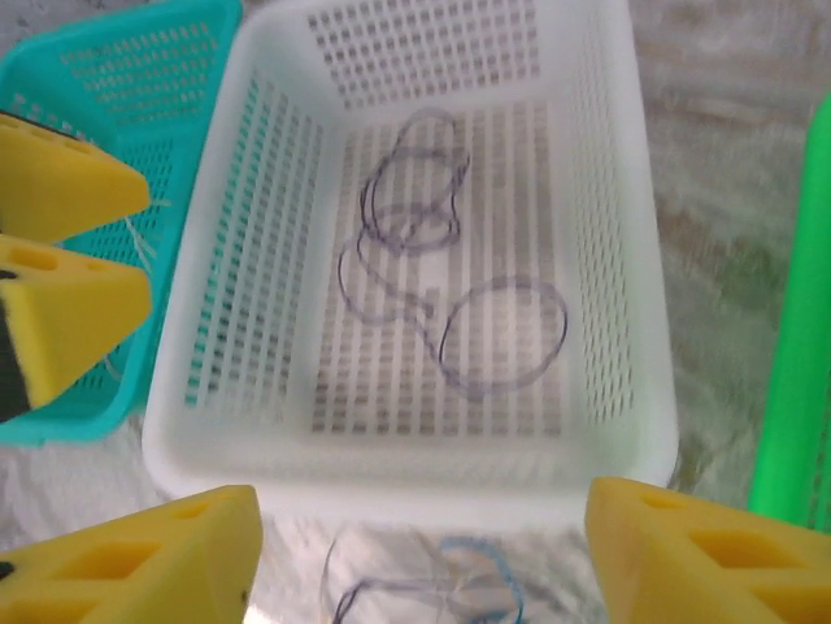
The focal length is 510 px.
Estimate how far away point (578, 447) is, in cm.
29.6
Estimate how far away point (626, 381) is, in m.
0.228
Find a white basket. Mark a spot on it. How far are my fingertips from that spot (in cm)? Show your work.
Where the fingertips would meet: pixel (423, 504), depth ≈ 9.3 cm
White basket: pixel (429, 481), depth ≈ 22.3 cm
Ahead = object depth − fingertip depth = 22.3 − 9.3 = 13.0 cm
Right of the fingertips ≈ 0.4 cm
Down from the fingertips ≈ 3.9 cm
Total distance = √(ahead² + right² + down²) = √(13.0² + 0.4² + 3.9²) = 13.6 cm
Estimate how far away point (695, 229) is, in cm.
32.8
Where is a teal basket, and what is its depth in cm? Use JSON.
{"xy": [78, 78], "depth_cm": 47.7}
